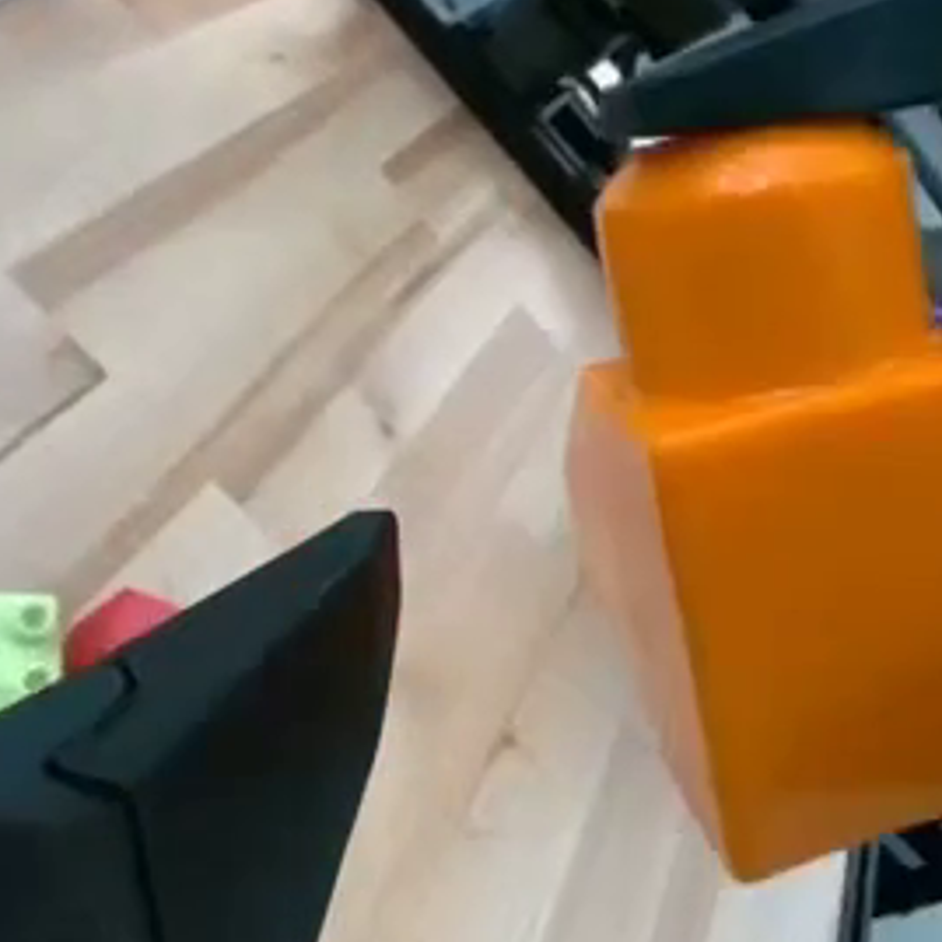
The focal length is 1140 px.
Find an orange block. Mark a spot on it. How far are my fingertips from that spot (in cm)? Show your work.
Where the fingertips would meet: at (713, 552), depth ~ 11.0 cm
Orange block: at (828, 485), depth ~ 8.5 cm
Forward = object depth - fingertip depth = 8.5 - 11.0 = -2.5 cm
Right of the fingertips ~ 0.6 cm
Down from the fingertips ~ -0.9 cm
Total distance = sqrt(forward**2 + right**2 + down**2) = sqrt((-2.5)**2 + 0.6**2 + (-0.9)**2) = 2.7 cm
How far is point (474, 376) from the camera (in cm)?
48.0
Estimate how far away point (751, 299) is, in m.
0.09
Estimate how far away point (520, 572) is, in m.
0.44
